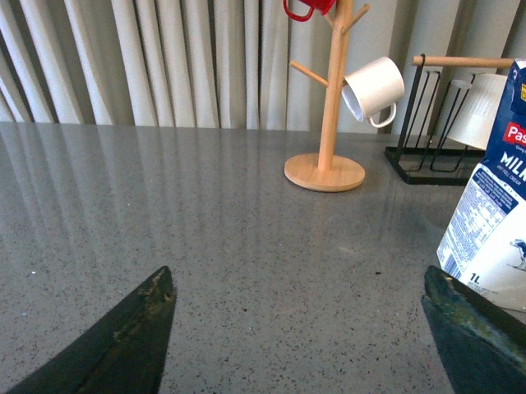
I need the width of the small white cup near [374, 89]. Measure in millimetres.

84 mm

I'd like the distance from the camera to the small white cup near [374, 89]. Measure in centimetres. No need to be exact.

44 cm

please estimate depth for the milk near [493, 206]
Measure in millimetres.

267 mm

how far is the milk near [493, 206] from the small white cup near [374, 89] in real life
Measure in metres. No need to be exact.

0.24 m

